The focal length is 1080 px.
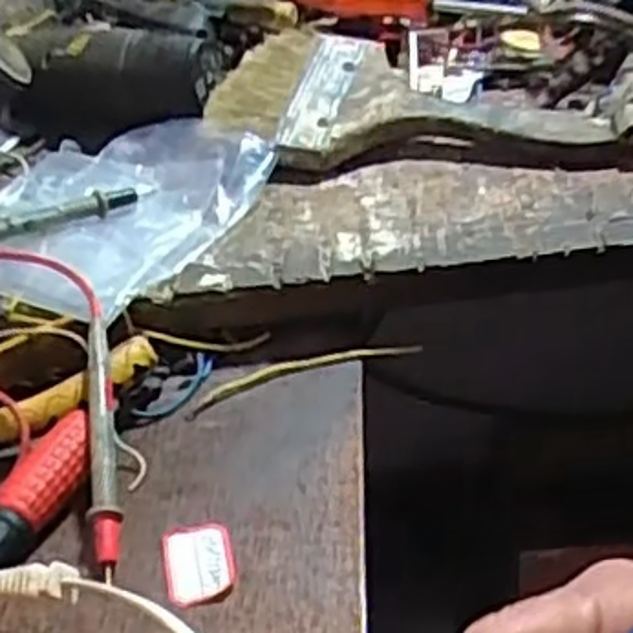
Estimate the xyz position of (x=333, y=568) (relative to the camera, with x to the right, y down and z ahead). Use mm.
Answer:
(6, 91, 381)

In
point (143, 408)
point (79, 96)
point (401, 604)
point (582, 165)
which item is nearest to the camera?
point (143, 408)

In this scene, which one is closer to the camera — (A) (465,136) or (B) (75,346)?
(B) (75,346)

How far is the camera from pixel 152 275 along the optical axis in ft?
1.605

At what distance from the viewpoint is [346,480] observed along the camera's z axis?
1.374 feet

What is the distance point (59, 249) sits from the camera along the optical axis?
50.4cm

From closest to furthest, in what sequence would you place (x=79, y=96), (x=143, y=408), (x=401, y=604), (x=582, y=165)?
1. (x=143, y=408)
2. (x=582, y=165)
3. (x=79, y=96)
4. (x=401, y=604)

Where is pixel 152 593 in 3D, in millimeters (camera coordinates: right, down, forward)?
(-59, 99, 378)

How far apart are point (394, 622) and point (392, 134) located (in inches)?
29.96

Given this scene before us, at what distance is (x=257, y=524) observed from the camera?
40.2 cm

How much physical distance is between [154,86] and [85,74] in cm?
4.0

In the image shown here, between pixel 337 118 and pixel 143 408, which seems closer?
pixel 143 408

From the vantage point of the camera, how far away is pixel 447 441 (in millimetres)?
1321

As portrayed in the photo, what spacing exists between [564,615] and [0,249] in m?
0.330

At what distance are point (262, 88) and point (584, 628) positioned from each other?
38.5cm

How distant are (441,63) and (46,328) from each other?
0.301 metres

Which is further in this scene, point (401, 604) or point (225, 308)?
point (401, 604)

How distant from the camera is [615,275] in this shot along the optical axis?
1.585ft

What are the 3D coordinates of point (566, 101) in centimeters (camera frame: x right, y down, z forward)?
(13.6, -11.6, 59.9)

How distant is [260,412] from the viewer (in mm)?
461

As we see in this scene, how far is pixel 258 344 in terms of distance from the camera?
495 millimetres

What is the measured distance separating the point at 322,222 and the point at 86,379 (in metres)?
0.144

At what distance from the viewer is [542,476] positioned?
1.301 meters
